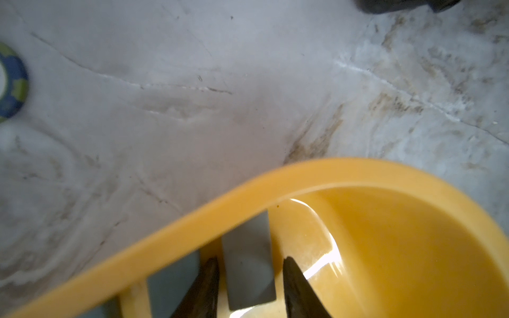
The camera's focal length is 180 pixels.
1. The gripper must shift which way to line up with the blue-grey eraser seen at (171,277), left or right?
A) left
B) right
A
